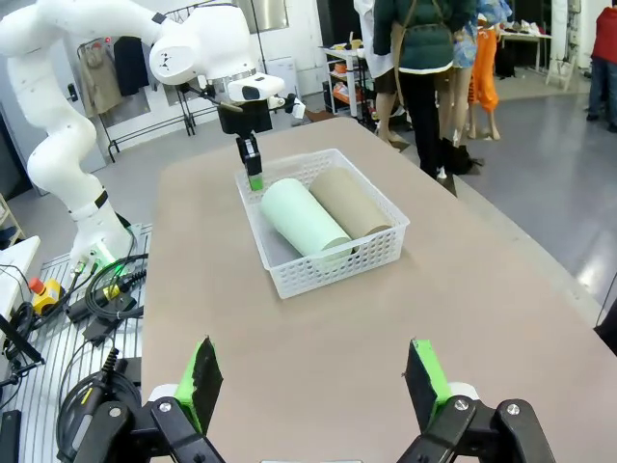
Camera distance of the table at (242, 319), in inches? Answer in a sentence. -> The distance from the camera to the table at (242, 319) is 18.6 inches.
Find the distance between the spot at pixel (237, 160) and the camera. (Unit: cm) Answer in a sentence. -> The depth of the spot at pixel (237, 160) is 87.3 centimeters.
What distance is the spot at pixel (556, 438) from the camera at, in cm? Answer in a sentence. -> The camera sees the spot at pixel (556, 438) at a depth of 26.8 centimeters.
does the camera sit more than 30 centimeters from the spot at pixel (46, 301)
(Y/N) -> Y.
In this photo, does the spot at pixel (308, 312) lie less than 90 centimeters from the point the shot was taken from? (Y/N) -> Y.
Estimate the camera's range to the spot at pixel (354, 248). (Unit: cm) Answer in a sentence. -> Along the camera's viewing axis, the spot at pixel (354, 248) is 46.4 centimeters out.
